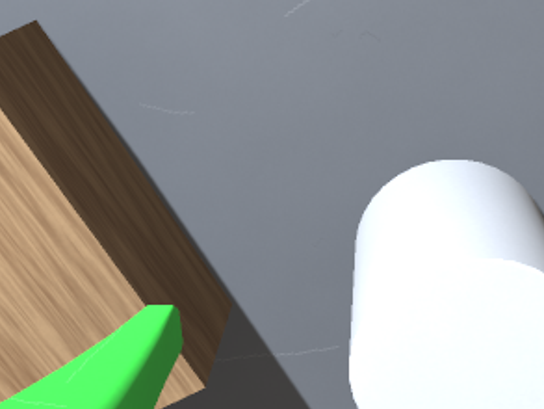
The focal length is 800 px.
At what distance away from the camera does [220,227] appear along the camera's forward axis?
0.19 m

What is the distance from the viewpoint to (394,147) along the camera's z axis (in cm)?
17.8

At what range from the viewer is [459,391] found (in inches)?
5.64

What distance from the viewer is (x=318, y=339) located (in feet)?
0.66

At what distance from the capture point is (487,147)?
0.17 meters

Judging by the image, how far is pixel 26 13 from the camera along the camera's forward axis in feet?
0.58

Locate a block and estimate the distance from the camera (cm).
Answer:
(6, 224), 15.9 cm

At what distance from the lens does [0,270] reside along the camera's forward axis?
0.535 feet

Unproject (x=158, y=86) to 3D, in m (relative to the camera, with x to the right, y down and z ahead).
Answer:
(-0.024, -0.026, 0.179)

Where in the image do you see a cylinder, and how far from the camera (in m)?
(466,307), 0.136 m

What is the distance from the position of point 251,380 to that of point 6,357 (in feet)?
0.20

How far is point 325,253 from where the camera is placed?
19.0 cm

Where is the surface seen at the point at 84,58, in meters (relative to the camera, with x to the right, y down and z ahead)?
(-0.040, -0.032, 0.178)

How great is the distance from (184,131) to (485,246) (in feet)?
0.25
